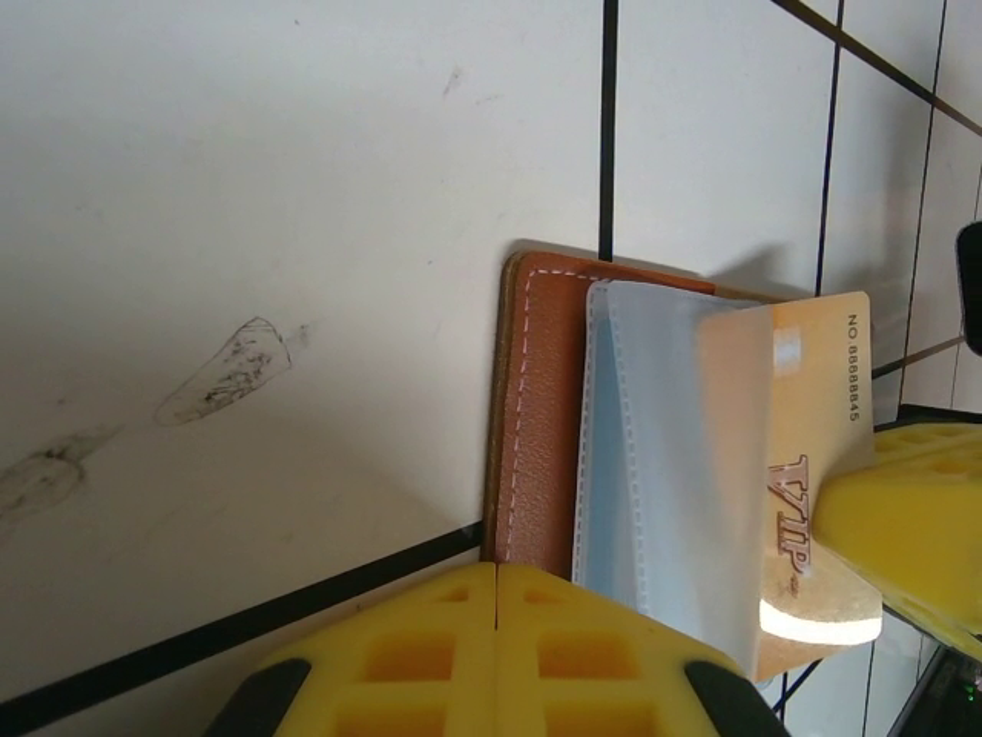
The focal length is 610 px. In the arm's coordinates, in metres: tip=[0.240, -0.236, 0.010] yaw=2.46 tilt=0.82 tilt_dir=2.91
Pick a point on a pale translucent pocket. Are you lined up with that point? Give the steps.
Pale translucent pocket: pixel (654, 447)
Going straight down, the gripper lands at: (486, 587)
Offset right in the image ≈ 0.026 m
Offset up in the image ≈ 0.021 m
Image right, in the arm's axes = (cos(yaw), sin(yaw)) = (cos(2.46), sin(2.46)) = (-0.777, 0.630)
Image up, in the arm's axes = (-sin(yaw), cos(yaw)) = (-0.630, -0.777)
Move = offset right · image right + offset up · image up = 0.026 · (-0.777, 0.630) + 0.021 · (-0.630, -0.777) = (-0.033, 0.000) m
New position = tip + move = (0.240, -0.236) + (-0.033, 0.000) = (0.207, -0.236) m
Length of the move = √((-0.033)² + 0.000²) = 0.033 m
Lined up (within 0.02 m)? 0.033 ≥ 0.02, so no
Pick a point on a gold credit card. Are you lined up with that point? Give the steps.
Gold credit card: pixel (800, 461)
Going straight down, the gripper lands at: (486, 587)
Offset right in the image ≈ 0.080 m
Offset up in the image ≈ 0.008 m
Image right, in the arm's axes = (cos(yaw), sin(yaw)) = (cos(2.46), sin(2.46)) = (-0.777, 0.630)
Image up, in the arm's axes = (-sin(yaw), cos(yaw)) = (-0.630, -0.777)
Move = offset right · image right + offset up · image up = 0.080 · (-0.777, 0.630) + 0.008 · (-0.630, -0.777) = (-0.067, 0.044) m
New position = tip + move = (0.240, -0.236) + (-0.067, 0.044) = (0.173, -0.192) m
Length of the move = √((-0.067)² + 0.044²) = 0.080 m
Lined up (within 0.02 m)? 0.080 ≥ 0.02, so no
